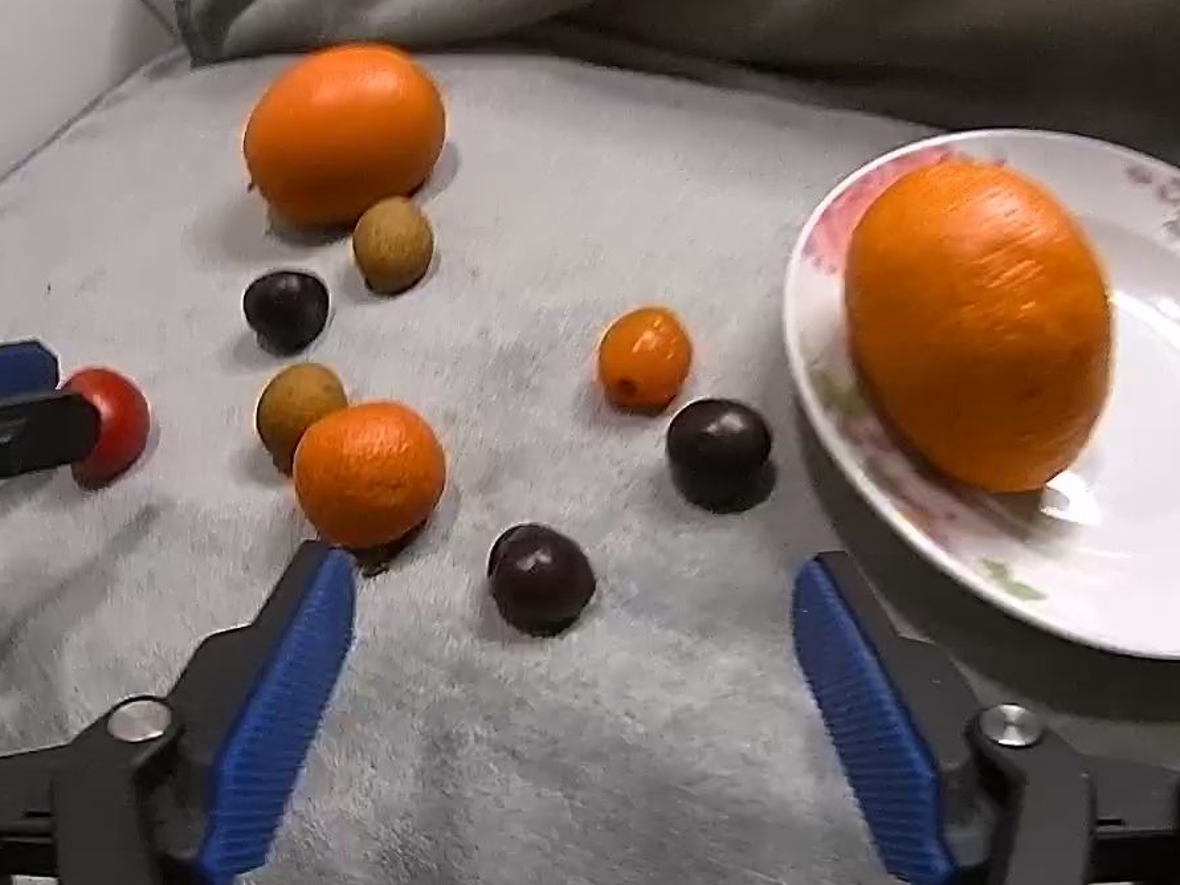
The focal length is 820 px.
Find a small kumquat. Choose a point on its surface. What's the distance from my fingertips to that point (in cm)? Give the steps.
Where the fingertips would meet: at (573, 576), depth ≈ 12.9 cm
Small kumquat: at (642, 354), depth ≈ 20.6 cm
Forward = object depth - fingertip depth = 20.6 - 12.9 = 7.7 cm
Right of the fingertips ≈ 1.8 cm
Down from the fingertips ≈ -3.6 cm
Straight-line distance = sqrt(forward^2 + right^2 + down^2) = sqrt(7.7^2 + 1.8^2 + (-3.6)^2) = 8.7 cm
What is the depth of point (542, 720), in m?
0.15
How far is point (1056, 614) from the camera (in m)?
0.13
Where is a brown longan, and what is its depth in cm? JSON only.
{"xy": [298, 411], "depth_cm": 20.4}
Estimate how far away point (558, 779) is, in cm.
14.5
